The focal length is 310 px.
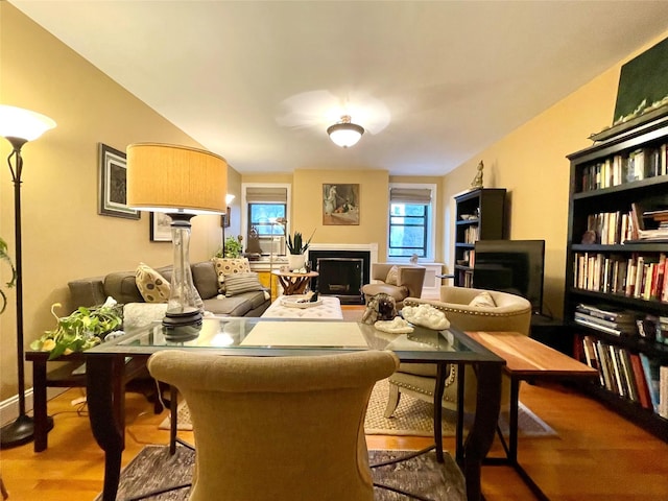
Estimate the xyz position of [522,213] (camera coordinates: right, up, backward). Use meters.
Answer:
(2.10, 0.41, -3.41)

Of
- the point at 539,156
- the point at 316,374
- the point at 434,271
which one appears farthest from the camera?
the point at 434,271

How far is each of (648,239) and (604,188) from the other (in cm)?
47

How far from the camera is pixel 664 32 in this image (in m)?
1.91

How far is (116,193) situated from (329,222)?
3486mm

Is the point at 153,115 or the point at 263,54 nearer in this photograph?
the point at 263,54

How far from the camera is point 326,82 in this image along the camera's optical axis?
2523 mm

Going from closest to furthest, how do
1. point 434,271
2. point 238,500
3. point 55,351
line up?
point 238,500, point 55,351, point 434,271

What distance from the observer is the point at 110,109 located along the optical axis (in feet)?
8.45

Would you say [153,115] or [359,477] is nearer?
[359,477]

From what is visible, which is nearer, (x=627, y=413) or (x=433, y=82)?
(x=627, y=413)

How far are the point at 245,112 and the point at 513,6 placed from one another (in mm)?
2383

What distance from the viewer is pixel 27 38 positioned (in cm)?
189

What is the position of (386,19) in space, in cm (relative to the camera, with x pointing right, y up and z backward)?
(32, 138, -183)

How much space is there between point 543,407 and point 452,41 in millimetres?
2569

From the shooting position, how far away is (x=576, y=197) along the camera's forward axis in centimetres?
234

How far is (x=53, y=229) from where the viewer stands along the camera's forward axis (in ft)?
6.91

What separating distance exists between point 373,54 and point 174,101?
77.6 inches

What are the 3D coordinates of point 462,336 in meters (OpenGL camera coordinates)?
(0.53, -0.35, -1.26)

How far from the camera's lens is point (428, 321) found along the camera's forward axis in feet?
4.37

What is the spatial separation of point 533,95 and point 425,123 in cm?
102

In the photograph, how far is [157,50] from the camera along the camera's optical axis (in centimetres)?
215

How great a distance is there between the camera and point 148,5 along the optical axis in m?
1.75
